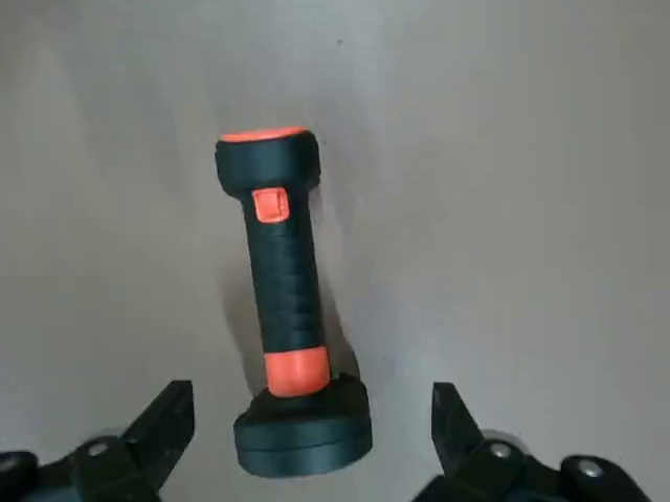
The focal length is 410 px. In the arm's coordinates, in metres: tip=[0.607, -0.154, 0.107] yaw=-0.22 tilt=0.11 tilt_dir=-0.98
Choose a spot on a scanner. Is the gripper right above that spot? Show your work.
Scanner: pixel (288, 313)
Where the gripper would land: (314, 344)
Gap right in the picture ~ -0.012 m
Gap up in the picture ~ 0.016 m
Picture right, in the arm's axes = (cos(yaw), sin(yaw)) = (cos(-0.22), sin(-0.22)) = (0.976, -0.218)
Picture up, in the arm's axes = (-sin(yaw), cos(yaw)) = (0.218, 0.976)
Move = gap right * picture right + gap up * picture up = -0.012 * (0.976, -0.218) + 0.016 * (0.218, 0.976) = (-0.008, 0.018) m
New position = tip + move = (0.607, -0.154) + (-0.008, 0.018) = (0.599, -0.136) m
Length of the move = sqrt((-0.008)**2 + 0.018**2) = 0.01970 m
Lined up (within 0.02 m)? 0.01970 < 0.02, so yes
